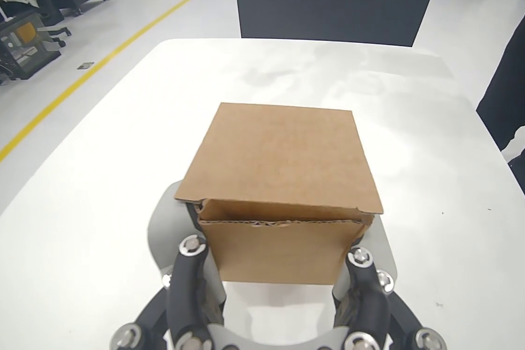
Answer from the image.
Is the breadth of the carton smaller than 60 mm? no
